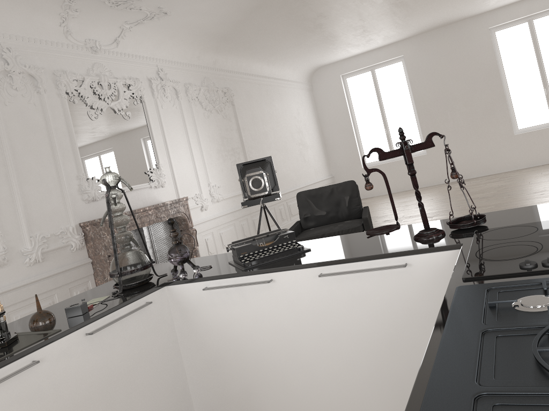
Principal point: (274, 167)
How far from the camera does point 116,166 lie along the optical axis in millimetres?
6272

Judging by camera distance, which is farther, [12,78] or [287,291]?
[12,78]

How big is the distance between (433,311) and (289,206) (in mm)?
8709

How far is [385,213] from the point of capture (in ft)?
30.2

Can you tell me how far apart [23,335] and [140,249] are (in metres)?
4.59

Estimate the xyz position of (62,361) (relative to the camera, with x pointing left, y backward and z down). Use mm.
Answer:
(821, -1841, 754)

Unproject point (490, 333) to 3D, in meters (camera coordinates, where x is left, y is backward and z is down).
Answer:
(-0.44, -0.97, 0.34)

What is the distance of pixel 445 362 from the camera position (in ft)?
2.90

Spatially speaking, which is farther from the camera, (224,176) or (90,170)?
(224,176)

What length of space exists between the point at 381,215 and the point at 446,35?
5.39 m

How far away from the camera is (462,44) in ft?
37.9

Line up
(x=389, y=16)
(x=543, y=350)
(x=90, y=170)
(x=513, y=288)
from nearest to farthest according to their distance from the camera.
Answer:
(x=543, y=350)
(x=513, y=288)
(x=90, y=170)
(x=389, y=16)

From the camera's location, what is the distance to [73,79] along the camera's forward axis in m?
5.92

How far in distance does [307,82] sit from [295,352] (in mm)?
11481

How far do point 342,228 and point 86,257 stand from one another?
3.01 meters

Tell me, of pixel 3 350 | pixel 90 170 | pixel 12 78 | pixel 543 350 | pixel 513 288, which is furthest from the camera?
pixel 90 170

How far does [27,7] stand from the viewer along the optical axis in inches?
210

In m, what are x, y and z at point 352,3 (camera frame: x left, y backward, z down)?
(-1.35, -8.18, -2.84)

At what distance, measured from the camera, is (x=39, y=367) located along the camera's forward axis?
1.75m

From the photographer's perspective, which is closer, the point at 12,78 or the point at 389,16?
the point at 12,78

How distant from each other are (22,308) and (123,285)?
3020mm

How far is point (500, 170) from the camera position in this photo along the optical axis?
11466mm

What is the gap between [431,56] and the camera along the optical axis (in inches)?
469
